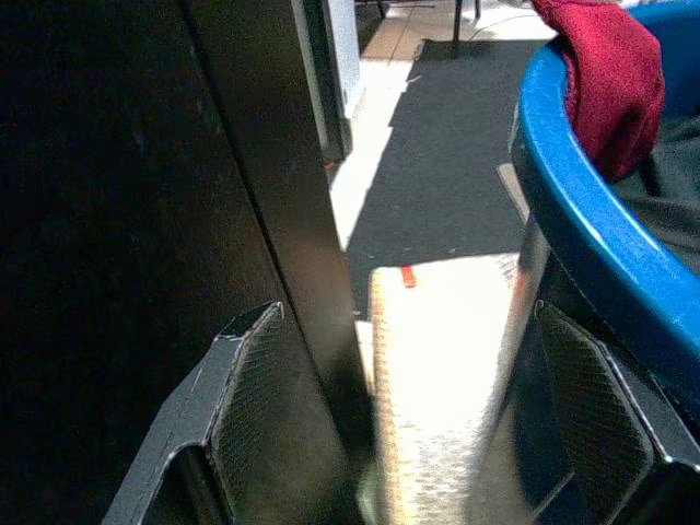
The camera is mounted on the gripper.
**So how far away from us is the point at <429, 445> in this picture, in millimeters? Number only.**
412

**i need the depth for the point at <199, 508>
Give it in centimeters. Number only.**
7.2

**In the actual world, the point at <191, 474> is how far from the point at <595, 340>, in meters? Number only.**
0.076

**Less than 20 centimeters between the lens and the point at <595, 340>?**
yes

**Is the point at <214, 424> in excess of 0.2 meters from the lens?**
no

